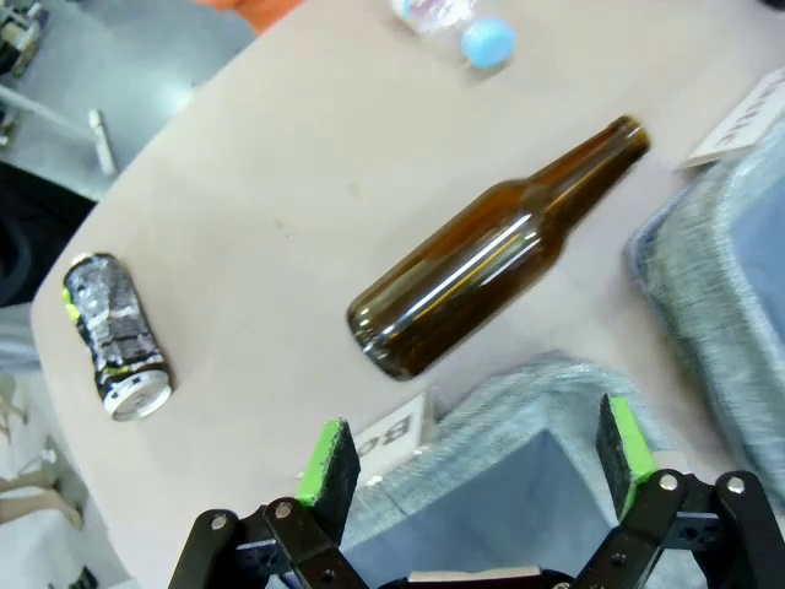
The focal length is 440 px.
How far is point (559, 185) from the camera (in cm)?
21.4
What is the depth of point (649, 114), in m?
0.239
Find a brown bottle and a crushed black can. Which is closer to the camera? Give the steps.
Brown bottle: pixel (491, 252), depth ≈ 20.9 cm
Crushed black can: pixel (114, 335), depth ≈ 28.4 cm
Compare the depths: 20.9 < 28.4
Answer: brown bottle
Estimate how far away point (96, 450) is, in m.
0.333
